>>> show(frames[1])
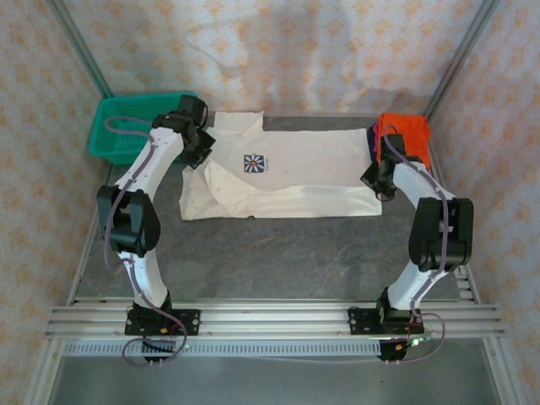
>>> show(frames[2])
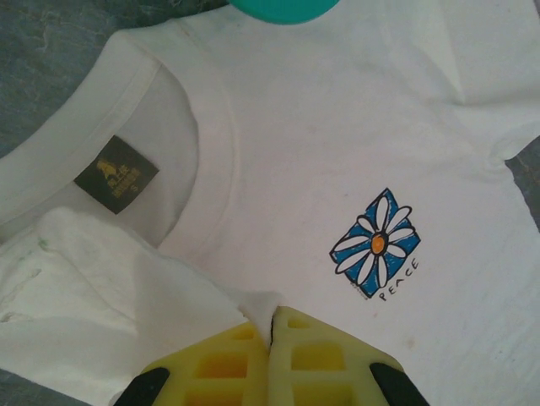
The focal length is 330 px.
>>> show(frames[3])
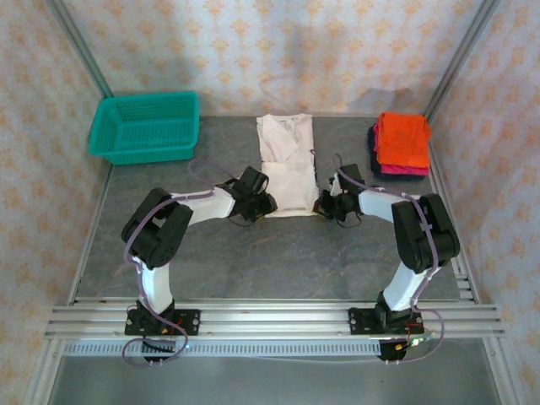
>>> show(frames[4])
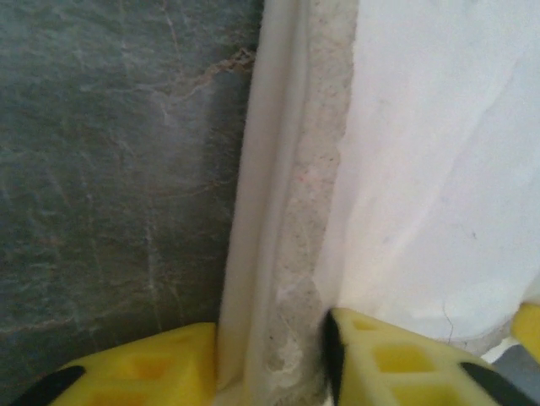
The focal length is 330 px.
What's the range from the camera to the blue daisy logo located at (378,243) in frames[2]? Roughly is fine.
It's about 29 cm away.
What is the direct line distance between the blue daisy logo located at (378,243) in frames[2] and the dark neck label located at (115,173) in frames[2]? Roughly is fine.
About 22 cm.
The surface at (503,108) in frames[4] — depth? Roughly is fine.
The depth is 13 cm.
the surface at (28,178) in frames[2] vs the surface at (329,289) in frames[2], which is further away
The surface at (329,289) in frames[2] is further.
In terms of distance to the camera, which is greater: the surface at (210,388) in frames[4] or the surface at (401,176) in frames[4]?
The surface at (401,176) in frames[4] is the more distant one.
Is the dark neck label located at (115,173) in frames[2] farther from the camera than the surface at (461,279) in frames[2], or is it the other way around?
The surface at (461,279) in frames[2] lies farther out.
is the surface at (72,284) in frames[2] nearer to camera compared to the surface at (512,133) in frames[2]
Yep.
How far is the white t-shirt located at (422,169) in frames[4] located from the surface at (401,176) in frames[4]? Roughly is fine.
My estimate is 1 cm.
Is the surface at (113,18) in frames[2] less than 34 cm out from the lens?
Yep.
